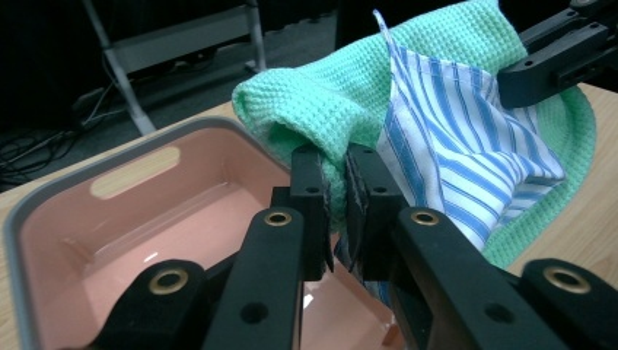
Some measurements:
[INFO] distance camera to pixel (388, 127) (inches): 5
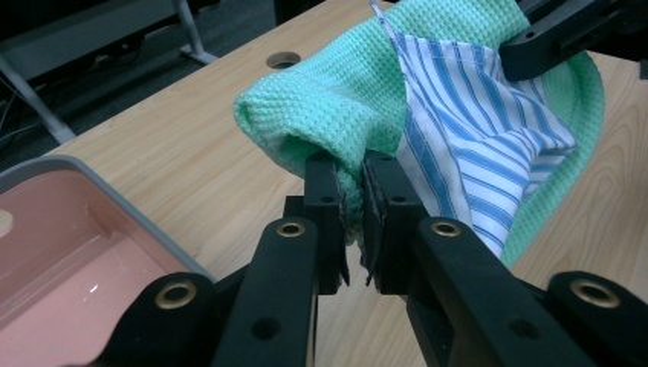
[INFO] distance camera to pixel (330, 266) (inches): 3
